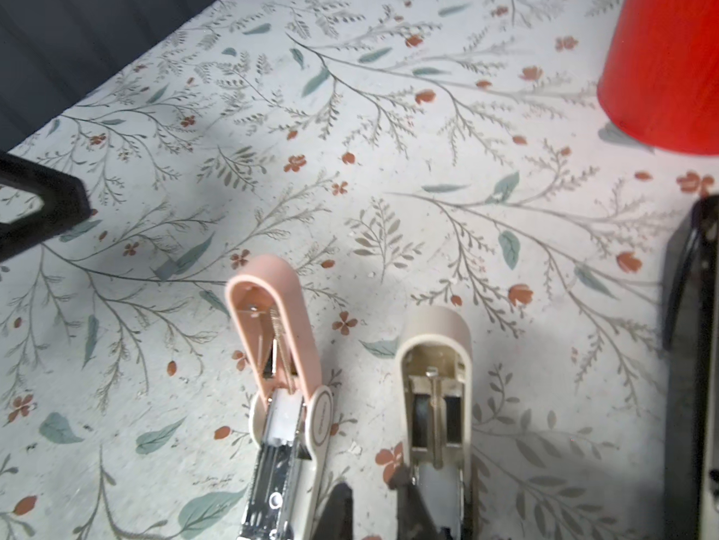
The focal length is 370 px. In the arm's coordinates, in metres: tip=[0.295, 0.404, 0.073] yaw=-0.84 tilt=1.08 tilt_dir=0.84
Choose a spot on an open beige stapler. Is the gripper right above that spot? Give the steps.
Open beige stapler: pixel (434, 371)
Spot straight below the gripper: (401, 522)
Error right in the picture ≈ 0.019 m
Error up in the picture ≈ 0.031 m
Picture right, in the arm's axes = (cos(yaw), sin(yaw)) = (cos(-0.84), sin(-0.84)) = (0.667, -0.745)
Picture up, in the arm's axes = (-sin(yaw), cos(yaw)) = (0.745, 0.667)
Move = error right × picture right + error up × picture up = 0.019 × (0.667, -0.745) + 0.031 × (0.745, 0.667) = (0.036, 0.007) m
Goal = tip + move = (0.295, 0.404) + (0.036, 0.007) = (0.331, 0.411) m
Length of the move = √(0.036² + 0.007²) = 0.037 m
Lined up (within 0.02 m)? 0.037 ≥ 0.02, so no
